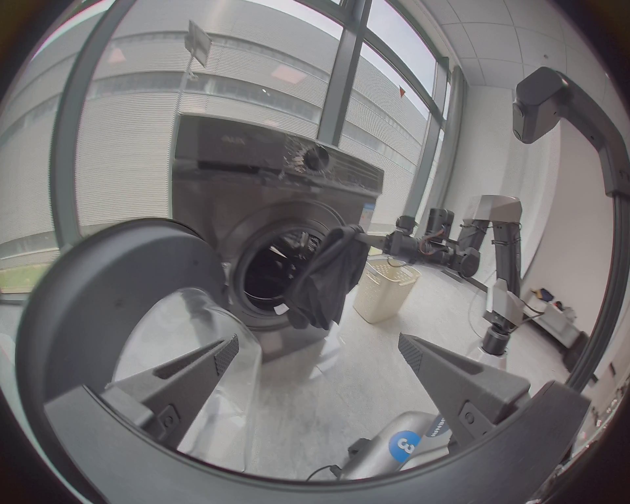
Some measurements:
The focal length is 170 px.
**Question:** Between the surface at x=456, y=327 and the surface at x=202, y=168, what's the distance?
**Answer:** 179.9 centimetres

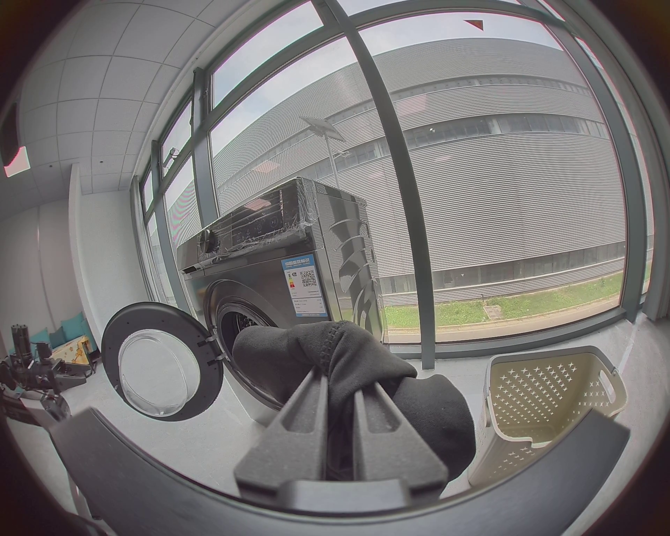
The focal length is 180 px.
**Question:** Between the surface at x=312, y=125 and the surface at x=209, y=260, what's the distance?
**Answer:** 91.0 centimetres

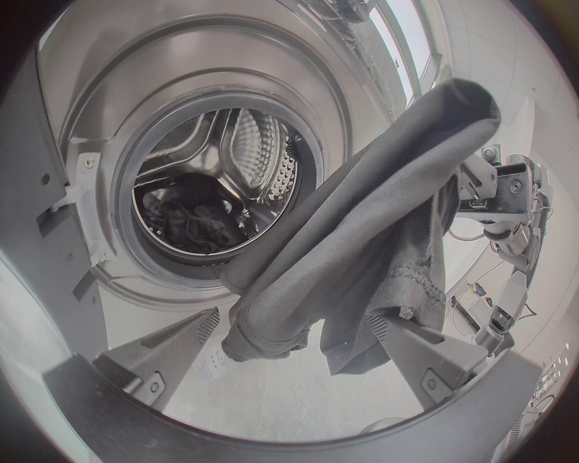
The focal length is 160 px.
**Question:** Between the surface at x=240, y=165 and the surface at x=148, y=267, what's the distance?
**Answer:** 39.2 centimetres

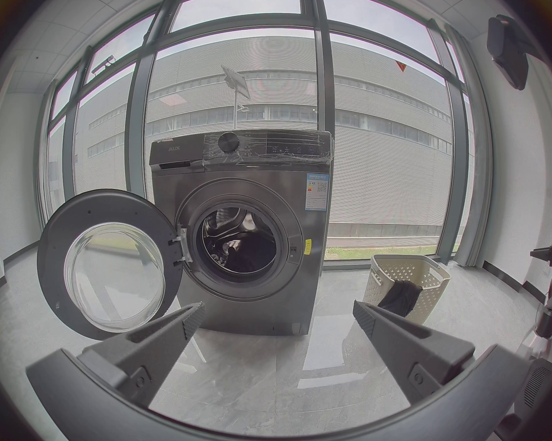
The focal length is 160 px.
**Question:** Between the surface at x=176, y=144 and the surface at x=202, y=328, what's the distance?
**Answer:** 80.6 centimetres

